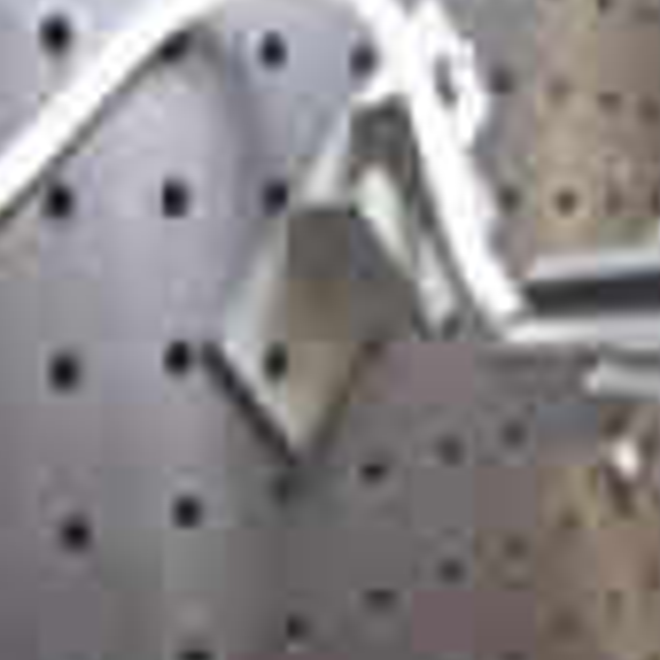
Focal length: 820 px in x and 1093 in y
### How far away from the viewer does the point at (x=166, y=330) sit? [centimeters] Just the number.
16.7

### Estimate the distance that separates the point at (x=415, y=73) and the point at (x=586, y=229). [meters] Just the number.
0.105

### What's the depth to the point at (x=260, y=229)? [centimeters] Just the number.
17.9

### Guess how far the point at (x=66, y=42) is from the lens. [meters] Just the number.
0.159

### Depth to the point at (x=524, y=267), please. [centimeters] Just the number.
22.8

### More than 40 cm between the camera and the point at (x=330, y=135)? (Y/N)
N

